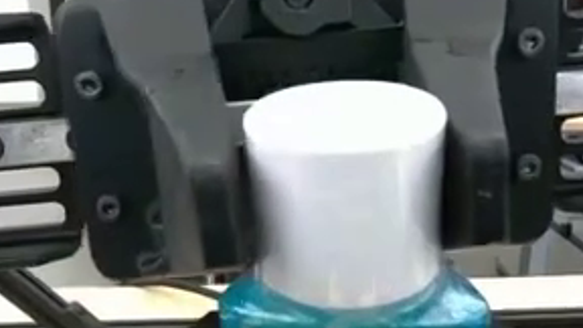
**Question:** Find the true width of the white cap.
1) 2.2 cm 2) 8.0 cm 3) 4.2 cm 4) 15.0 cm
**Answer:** 1

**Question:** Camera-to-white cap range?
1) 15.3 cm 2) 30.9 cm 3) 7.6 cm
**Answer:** 3

